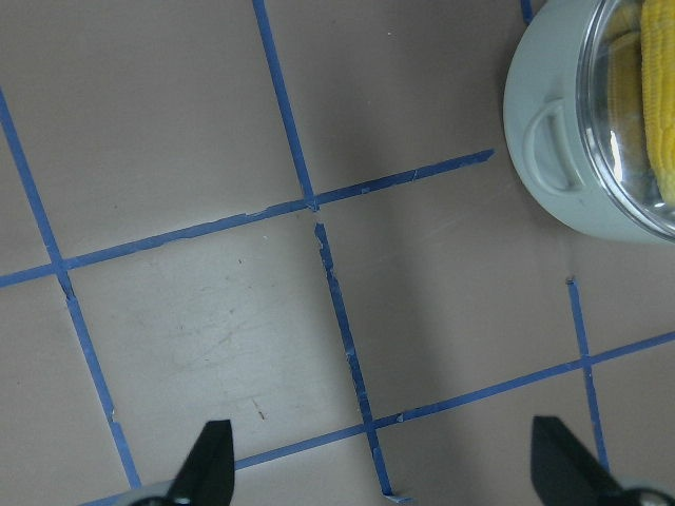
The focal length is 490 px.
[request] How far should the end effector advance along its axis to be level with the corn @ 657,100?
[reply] I'd say 26.8 centimeters.
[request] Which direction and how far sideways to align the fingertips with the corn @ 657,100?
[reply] That's 25.0 centimeters to the right.
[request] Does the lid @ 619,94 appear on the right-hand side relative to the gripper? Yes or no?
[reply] yes
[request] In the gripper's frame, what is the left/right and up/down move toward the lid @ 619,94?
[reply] You'd move 23.9 centimeters to the right and 17.0 centimeters up.
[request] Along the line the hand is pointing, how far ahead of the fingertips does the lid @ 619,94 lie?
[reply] 30.5 centimeters or so.
